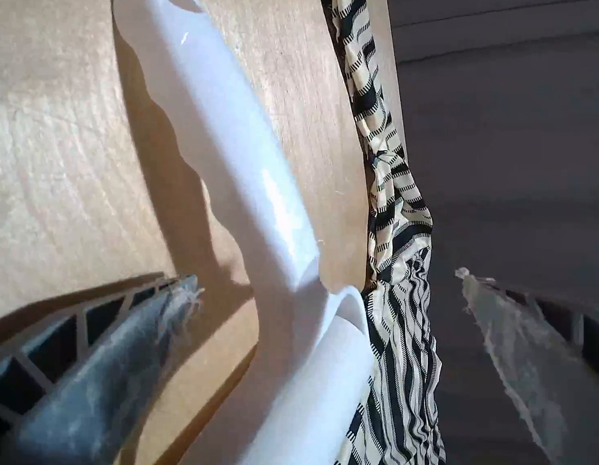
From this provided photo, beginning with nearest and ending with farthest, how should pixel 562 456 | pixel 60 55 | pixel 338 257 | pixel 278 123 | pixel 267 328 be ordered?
pixel 562 456 < pixel 60 55 < pixel 267 328 < pixel 278 123 < pixel 338 257

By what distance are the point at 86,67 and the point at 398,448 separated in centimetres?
42.4

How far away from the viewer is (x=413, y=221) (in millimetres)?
439

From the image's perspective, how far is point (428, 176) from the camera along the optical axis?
3.474 ft

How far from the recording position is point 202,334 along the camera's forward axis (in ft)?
0.489

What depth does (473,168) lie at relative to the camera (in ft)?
3.267

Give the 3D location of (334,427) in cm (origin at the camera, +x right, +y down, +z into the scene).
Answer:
(1.3, 7.5, 15.4)

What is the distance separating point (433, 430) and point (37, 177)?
2.077 feet

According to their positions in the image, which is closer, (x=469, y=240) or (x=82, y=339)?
(x=82, y=339)

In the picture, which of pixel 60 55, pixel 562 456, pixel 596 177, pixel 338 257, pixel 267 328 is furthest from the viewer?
pixel 596 177

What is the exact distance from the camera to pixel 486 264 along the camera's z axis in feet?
3.591

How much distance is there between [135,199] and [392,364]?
1.054 feet

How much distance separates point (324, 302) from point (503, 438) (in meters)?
1.500

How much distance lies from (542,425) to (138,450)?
0.366ft

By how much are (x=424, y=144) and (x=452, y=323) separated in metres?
0.573

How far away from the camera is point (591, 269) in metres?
0.969

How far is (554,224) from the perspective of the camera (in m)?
0.967

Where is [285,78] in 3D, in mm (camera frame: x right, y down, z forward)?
(-8, -81, 202)

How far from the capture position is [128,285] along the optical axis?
0.119 meters

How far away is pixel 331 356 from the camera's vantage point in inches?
6.72

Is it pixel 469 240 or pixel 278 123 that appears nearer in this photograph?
pixel 278 123

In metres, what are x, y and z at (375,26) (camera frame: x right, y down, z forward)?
(0.073, -0.203, 0.362)

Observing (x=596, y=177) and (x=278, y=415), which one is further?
(x=596, y=177)
